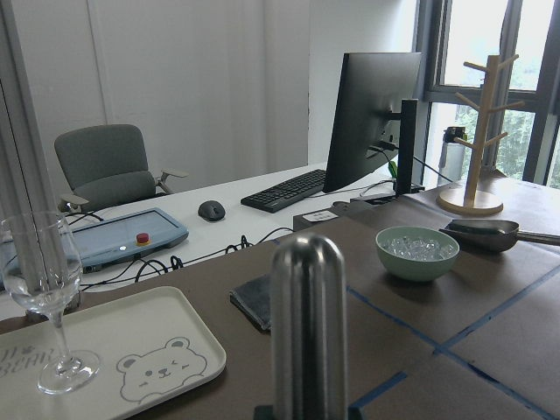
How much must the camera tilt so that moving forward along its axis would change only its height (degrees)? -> 68
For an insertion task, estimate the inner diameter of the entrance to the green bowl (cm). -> 12.3
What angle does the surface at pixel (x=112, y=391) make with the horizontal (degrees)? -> 1
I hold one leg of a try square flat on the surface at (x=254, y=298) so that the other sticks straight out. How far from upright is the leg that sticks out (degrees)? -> 5
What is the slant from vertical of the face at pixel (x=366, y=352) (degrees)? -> 90
